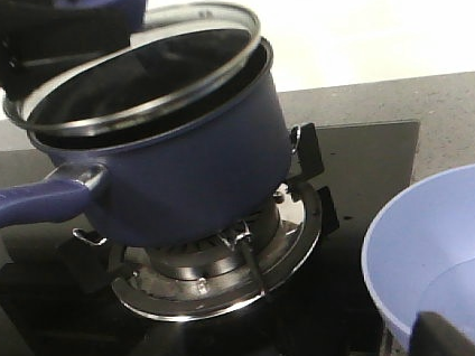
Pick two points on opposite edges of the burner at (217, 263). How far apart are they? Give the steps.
Physical span ≈ 16.3 cm
Edges: (119, 299), (321, 225)
Apparent span = sqrt((321 - 119)^2 + (299 - 225)^2) = 215 px
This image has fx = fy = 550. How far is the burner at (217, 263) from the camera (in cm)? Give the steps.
Distance from the camera = focal length * physical span / apparent span = 550 * 16.3 / 215 = 41.7 cm
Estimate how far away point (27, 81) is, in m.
0.315
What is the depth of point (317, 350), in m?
0.343
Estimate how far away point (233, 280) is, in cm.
39.7
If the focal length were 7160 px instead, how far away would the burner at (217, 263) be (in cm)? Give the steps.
Distance from the camera = focal length * physical span / apparent span = 7160 * 16.3 / 215 = 542.8 cm
